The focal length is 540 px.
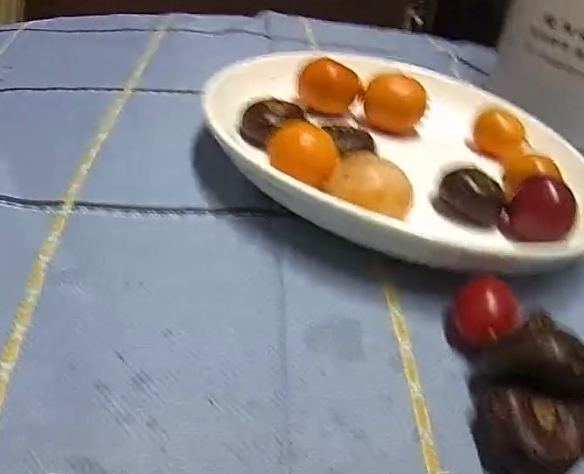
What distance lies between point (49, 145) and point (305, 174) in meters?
0.168

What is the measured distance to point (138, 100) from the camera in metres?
0.379

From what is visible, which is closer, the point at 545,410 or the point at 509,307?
the point at 545,410

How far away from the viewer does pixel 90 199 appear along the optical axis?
0.270m

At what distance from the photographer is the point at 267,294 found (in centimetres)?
22.9

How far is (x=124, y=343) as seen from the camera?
0.197m

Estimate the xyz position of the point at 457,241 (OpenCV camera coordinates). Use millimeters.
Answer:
(68, 0, 217)

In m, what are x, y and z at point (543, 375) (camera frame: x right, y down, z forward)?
(0.093, 0.046, 0.177)

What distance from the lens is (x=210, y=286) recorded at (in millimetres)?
229

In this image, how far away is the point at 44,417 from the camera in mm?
164

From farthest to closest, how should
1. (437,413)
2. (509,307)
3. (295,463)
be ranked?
(509,307) → (437,413) → (295,463)

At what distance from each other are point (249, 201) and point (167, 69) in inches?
8.45

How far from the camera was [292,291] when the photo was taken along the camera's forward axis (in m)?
0.232

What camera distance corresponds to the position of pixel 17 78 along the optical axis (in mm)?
407

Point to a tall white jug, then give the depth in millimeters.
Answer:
(582, 24), 391 millimeters

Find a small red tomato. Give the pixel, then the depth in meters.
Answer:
(483, 310), 0.210 meters

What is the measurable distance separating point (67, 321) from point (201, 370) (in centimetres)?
6.0

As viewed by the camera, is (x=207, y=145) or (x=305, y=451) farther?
(x=207, y=145)

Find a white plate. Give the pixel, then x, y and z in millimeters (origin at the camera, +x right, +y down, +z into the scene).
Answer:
(582, 243), at (144, -3, 242)

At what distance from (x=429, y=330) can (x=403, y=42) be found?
0.472 metres
